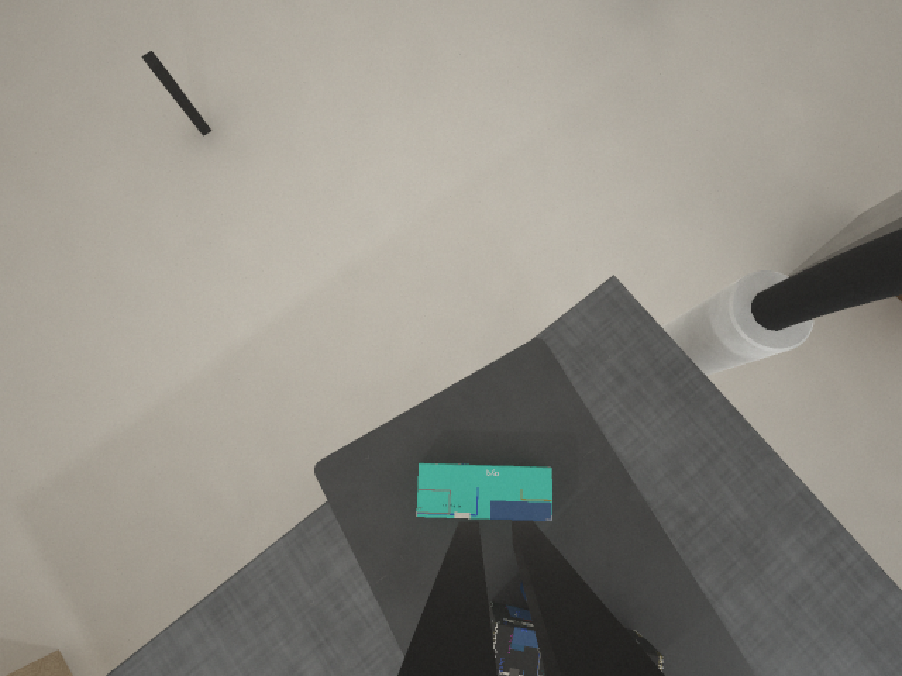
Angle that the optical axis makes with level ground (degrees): 77
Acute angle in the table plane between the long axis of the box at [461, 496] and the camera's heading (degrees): 87
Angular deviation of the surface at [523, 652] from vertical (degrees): 90
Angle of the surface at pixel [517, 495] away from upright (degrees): 90
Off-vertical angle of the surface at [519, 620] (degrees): 0
